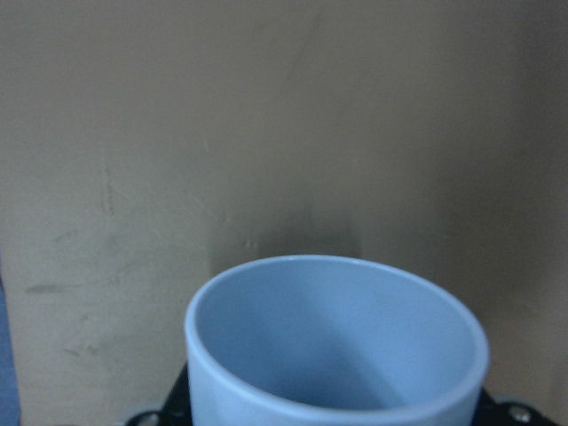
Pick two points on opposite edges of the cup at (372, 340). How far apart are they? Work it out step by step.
Actual size ≈ 9.2 cm
Opposite edges: (186, 340), (485, 340)
Apparent size = 485 - 186 = 299 px
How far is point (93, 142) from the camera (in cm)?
14.2
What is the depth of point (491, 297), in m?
0.16
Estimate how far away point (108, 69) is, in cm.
13.7
